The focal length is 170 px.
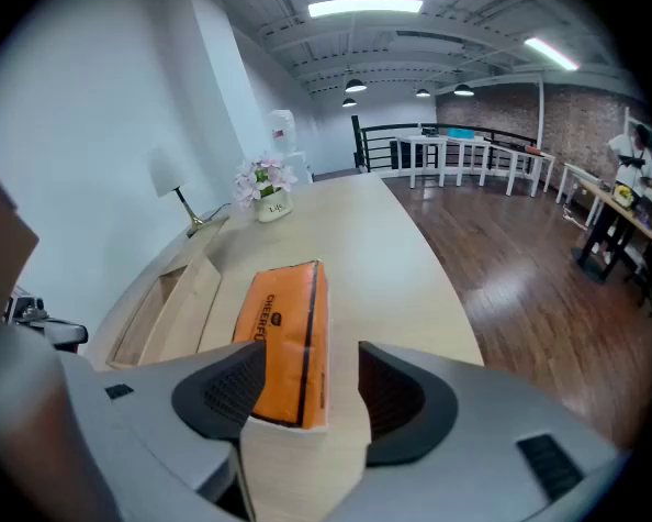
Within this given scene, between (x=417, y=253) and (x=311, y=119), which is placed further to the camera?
(x=311, y=119)

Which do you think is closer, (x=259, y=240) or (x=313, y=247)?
(x=313, y=247)

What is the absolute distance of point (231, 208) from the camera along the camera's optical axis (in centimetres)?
74.1

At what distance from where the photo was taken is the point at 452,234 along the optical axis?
137.4cm

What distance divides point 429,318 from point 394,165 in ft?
11.944

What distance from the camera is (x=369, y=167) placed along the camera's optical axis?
2943 mm

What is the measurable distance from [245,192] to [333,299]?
338 millimetres

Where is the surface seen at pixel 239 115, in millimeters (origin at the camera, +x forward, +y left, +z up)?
(837, 574, 1005)

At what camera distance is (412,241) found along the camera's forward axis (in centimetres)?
29.0

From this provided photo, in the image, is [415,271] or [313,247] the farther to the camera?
[313,247]

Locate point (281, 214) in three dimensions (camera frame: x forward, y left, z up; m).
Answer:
(0.483, 0.134, 0.141)

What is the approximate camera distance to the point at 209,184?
915 mm

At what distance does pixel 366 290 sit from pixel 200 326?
26.7 centimetres

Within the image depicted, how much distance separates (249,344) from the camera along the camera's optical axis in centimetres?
8.1

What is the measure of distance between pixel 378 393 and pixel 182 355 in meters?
0.251

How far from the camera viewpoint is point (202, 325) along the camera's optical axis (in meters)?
0.221

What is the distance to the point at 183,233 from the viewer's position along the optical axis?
0.671 meters
